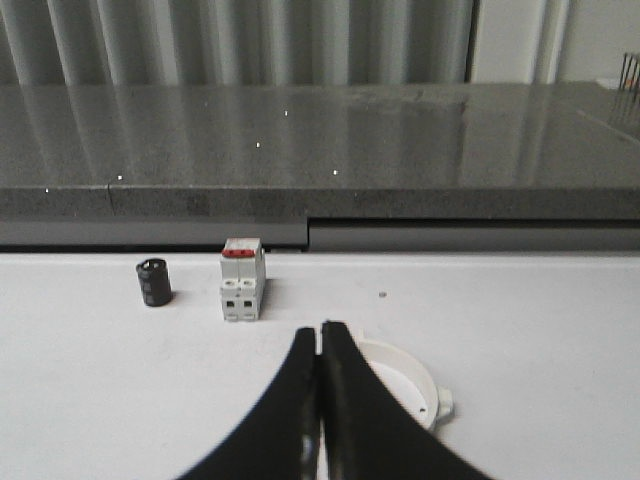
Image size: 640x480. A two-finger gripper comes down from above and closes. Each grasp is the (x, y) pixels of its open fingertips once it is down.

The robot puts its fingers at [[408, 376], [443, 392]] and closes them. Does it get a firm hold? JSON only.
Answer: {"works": false, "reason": "too_narrow"}

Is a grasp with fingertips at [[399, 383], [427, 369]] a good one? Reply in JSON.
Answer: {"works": true}

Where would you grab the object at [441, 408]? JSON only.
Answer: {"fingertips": [[407, 388], [442, 381]]}

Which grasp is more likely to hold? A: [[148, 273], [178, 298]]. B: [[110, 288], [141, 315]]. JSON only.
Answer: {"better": "A", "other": "misses"}

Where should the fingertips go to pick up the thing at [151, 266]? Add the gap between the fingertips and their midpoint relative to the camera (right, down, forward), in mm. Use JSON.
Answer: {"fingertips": [[137, 308], [169, 270]], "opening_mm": 70, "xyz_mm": [-173, 64, 528]}

